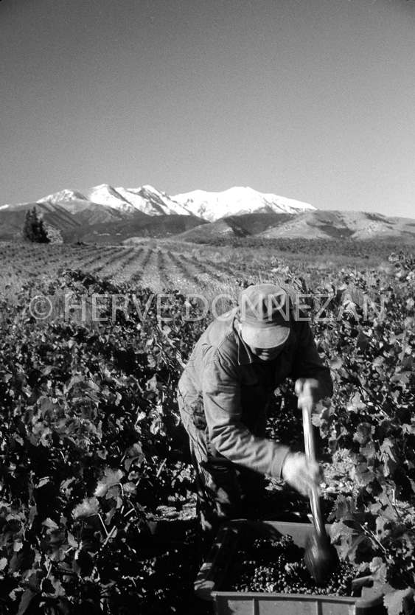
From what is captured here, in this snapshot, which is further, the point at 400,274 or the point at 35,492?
the point at 400,274

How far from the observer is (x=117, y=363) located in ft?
12.7

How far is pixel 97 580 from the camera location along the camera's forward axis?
6.49ft

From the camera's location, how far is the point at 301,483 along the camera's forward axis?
1.84 metres

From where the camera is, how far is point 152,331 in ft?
12.7

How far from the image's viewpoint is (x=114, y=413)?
2354 millimetres

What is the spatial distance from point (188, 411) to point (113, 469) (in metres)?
0.50

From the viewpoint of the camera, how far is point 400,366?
8.12ft

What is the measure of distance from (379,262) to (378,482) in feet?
69.4

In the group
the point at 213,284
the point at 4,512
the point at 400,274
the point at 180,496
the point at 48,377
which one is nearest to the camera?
the point at 4,512

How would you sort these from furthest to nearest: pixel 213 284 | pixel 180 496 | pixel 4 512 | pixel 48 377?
pixel 213 284 → pixel 48 377 → pixel 180 496 → pixel 4 512

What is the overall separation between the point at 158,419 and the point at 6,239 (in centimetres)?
6474

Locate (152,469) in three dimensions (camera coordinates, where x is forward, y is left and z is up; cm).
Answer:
(230, 25, -74)

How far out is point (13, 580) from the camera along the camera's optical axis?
5.64ft

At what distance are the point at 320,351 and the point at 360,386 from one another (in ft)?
5.36

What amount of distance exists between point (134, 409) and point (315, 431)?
89 cm

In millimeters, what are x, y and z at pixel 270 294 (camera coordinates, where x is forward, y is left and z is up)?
(2053, -260, 53)

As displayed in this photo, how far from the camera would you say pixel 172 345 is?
4023 millimetres

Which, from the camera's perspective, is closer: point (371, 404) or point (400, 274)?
point (371, 404)

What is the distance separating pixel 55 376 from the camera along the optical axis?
4.02 m

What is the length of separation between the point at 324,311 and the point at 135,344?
1.79 meters

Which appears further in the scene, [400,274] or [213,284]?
[213,284]

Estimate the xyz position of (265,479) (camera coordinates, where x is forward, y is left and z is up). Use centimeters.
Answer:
(275, -32, -94)
